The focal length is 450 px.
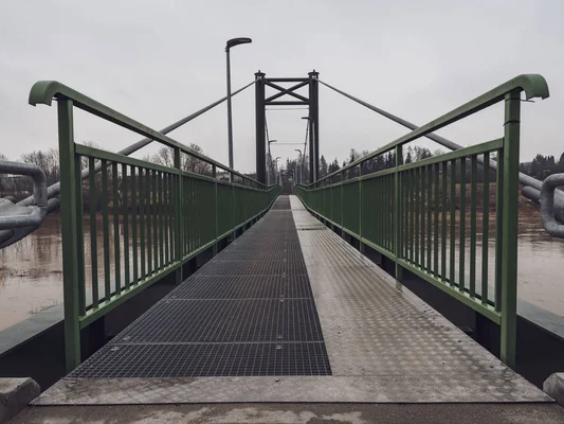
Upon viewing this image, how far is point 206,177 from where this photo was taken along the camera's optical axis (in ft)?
18.6

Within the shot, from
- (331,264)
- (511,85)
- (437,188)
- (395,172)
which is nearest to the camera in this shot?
(511,85)

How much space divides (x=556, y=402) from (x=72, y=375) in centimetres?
211

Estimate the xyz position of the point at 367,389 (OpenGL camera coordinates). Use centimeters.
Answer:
(37, -76, -195)

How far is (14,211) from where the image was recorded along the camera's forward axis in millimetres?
2370

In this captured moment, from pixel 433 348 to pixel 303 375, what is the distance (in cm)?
80

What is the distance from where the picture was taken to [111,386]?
2.02 meters

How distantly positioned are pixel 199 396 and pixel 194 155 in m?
3.28

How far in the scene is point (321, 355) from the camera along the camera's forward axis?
93.8 inches

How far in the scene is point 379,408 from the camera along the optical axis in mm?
1797

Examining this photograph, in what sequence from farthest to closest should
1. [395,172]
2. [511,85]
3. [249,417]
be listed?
[395,172]
[511,85]
[249,417]

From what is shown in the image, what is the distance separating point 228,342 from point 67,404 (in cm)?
94

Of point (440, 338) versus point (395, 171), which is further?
point (395, 171)

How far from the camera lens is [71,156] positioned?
217cm

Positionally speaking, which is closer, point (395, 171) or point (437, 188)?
point (437, 188)

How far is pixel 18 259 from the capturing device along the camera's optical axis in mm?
11696

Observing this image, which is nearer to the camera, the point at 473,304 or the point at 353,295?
the point at 473,304

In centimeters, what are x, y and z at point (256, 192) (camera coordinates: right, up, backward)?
(-76, 58, -1354)

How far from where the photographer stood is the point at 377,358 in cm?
232

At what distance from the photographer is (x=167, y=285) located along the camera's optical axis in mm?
4295

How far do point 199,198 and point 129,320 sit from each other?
206cm

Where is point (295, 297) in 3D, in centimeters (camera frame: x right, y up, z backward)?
(11, -69, -370)

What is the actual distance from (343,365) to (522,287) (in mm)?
5612
